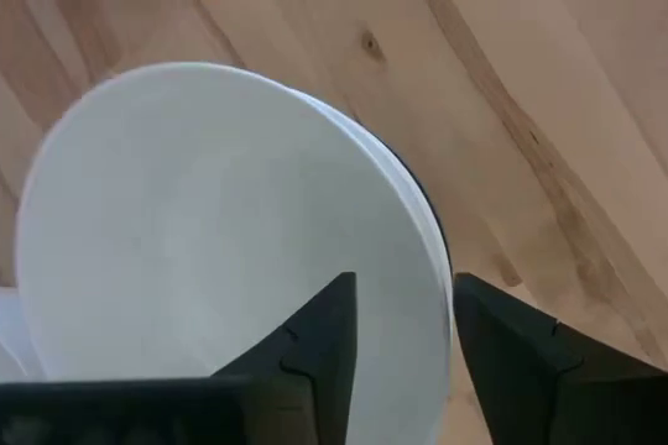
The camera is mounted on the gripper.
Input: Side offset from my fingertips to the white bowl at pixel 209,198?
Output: left: 69 mm
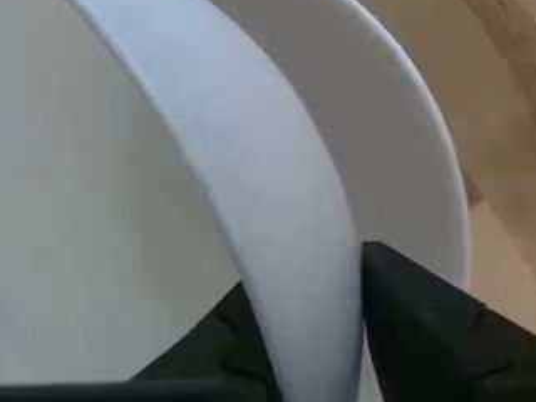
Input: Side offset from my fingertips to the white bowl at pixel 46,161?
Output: left: 74 mm
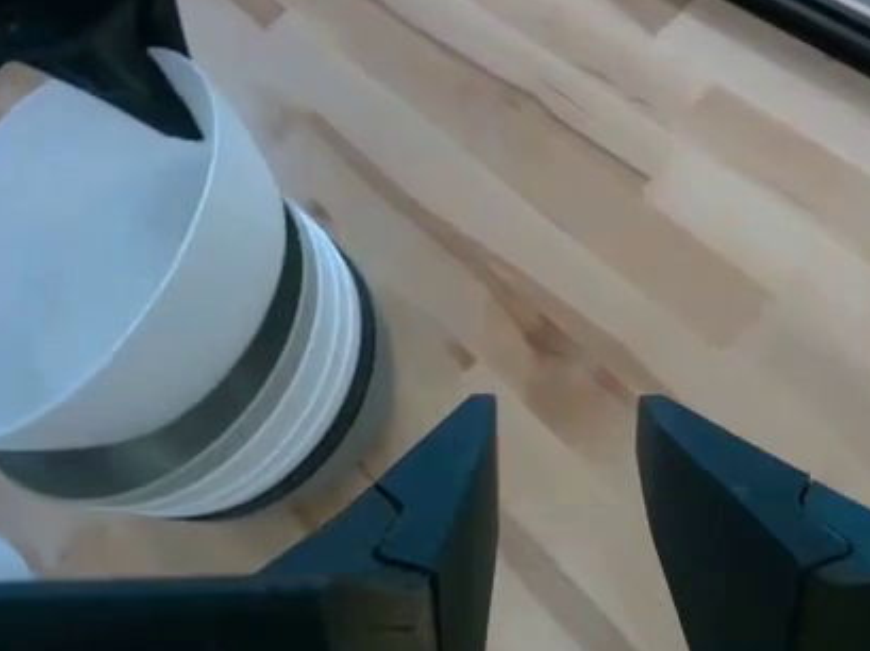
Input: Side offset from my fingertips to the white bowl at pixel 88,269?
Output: left: 200 mm
